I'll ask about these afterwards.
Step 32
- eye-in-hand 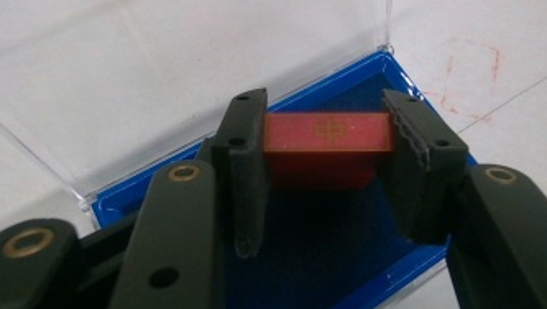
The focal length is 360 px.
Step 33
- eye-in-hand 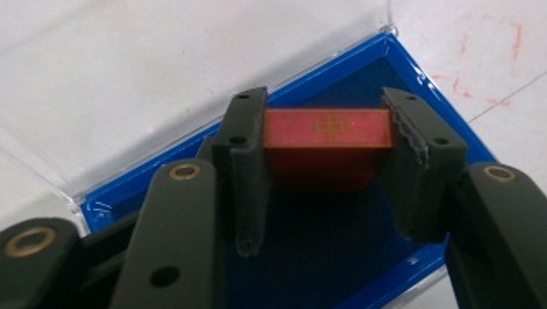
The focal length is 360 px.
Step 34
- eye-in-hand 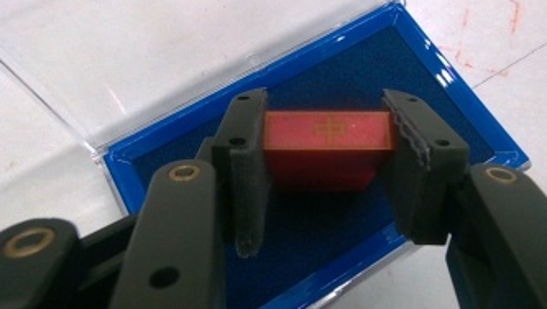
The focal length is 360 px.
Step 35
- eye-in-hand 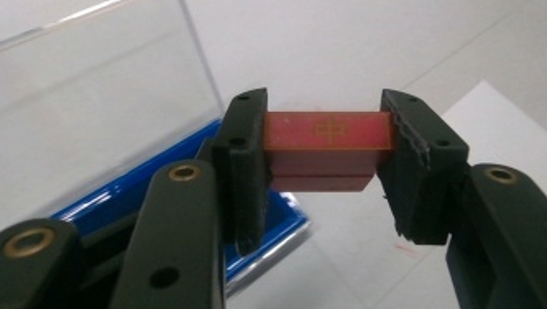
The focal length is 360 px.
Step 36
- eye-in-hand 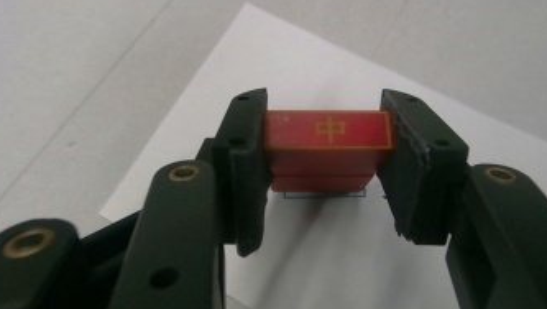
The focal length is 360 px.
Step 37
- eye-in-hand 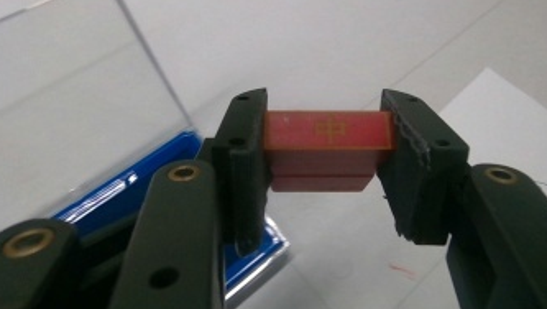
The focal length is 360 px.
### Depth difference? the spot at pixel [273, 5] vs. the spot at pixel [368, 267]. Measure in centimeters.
The spot at pixel [273, 5] sits 9.2 centimetres further back.

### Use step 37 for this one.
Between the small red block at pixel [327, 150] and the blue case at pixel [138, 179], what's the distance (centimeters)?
That's roughly 12.6 centimetres.

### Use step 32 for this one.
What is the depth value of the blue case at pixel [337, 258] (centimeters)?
Somewhere near 12.2 centimetres.

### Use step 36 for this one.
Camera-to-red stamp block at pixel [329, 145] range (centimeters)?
About 9.4 centimetres from the camera.

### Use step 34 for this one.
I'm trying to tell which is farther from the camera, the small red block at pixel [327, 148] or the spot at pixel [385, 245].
Probably the spot at pixel [385, 245].

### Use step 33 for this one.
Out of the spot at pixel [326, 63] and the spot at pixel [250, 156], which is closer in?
It's the spot at pixel [250, 156].

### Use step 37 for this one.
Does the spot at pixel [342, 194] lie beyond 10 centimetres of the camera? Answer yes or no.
yes

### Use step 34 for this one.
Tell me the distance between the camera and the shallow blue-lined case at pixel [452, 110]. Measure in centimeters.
13.0 centimetres from the camera.

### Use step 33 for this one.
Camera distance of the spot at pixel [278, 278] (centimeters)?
Looks like 11.4 centimetres.

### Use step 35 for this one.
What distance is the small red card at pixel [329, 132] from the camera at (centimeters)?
I'd estimate 9.6 centimetres.

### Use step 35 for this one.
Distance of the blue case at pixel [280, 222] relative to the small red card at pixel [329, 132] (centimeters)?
10.6 centimetres or so.

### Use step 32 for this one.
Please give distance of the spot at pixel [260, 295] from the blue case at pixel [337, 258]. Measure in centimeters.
~2.9 centimetres

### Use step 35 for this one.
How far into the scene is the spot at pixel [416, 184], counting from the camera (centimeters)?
Somewhere near 8.1 centimetres.

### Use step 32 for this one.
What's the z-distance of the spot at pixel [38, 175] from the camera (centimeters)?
It's roughly 15.0 centimetres from the lens.

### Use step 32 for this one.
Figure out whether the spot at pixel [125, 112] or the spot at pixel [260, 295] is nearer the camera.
That would be the spot at pixel [260, 295].

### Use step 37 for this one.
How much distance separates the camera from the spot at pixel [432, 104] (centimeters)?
Close to 22.0 centimetres.

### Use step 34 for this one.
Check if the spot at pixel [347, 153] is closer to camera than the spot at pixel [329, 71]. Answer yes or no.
yes

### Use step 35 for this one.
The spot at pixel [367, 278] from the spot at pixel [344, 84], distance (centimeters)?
Roughly 13.6 centimetres in a straight line.

